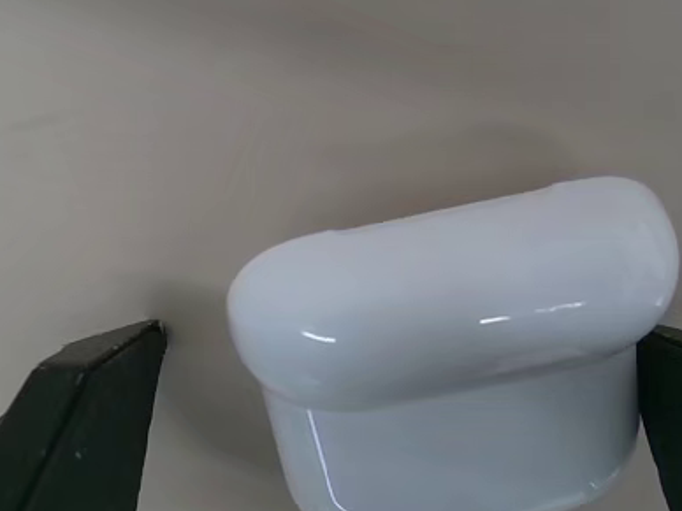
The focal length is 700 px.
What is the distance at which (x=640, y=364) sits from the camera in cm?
9.1

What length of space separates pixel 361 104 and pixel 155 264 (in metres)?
0.04

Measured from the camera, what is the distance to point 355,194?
0.316 feet

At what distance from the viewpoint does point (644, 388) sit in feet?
0.30

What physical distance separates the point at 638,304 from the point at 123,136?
68mm

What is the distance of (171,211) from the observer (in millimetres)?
97

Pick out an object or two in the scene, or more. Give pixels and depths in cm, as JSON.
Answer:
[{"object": "white case", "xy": [454, 360], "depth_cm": 7.5}]

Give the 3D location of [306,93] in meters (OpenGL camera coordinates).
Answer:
(-0.005, 0.021, -0.093)

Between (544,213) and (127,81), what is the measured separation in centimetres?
5.6

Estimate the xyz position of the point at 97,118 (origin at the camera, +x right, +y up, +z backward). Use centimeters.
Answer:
(-3.3, 1.8, -9.4)

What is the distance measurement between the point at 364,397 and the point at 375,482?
0.67 inches

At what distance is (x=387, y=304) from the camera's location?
76mm

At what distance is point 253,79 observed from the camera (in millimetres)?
93

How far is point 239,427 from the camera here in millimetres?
99

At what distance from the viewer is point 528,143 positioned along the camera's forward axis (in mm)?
95
